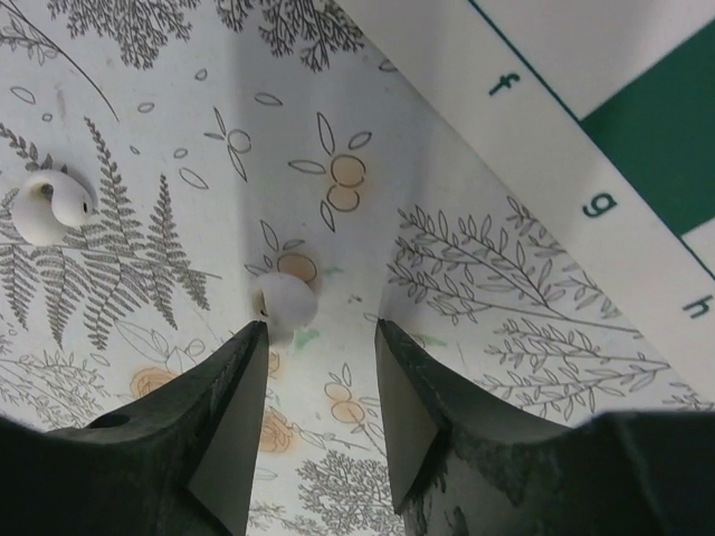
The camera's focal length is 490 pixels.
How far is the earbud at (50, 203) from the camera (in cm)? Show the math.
True size: about 2.6 cm
Endpoints: (15, 228), (79, 184)
Size in the image = sqrt((79 - 15)^2 + (228 - 184)^2) = 78 px
Depth = focal length * true size / size in the image = 490 * 2.6 / 78 = 16.3 cm
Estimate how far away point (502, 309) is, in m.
0.14
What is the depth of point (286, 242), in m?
0.15
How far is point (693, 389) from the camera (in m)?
0.13
